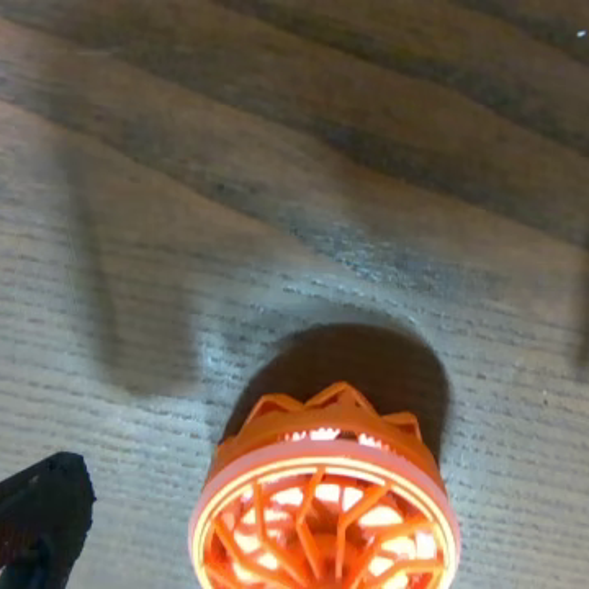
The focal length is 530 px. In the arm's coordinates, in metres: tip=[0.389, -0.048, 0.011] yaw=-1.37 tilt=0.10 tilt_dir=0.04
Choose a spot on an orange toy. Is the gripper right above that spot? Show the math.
Orange toy: at (328, 501)
Spot straight below the gripper: (327, 483)
Error right in the image ≈ 0.001 m
Error up in the image ≈ -0.002 m
Image right, in the arm's axes = (cos(yaw), sin(yaw)) = (cos(-1.37), sin(-1.37)) = (0.199, -0.980)
Image up, in the arm's axes = (-sin(yaw), cos(yaw)) = (0.980, 0.199)
Move = error right × image right + error up × image up = 0.001 × (0.199, -0.980) + (-0.002) × (0.980, 0.199) = (-0.002, -0.001) m
Goal = tip + move = (0.389, -0.048) + (-0.002, -0.001) = (0.387, -0.049) m
Length of the move = √((-0.002)² + (-0.001)²) = 0.002 m
Lined up (within 0.02 m)? 0.002 < 0.02, so yes
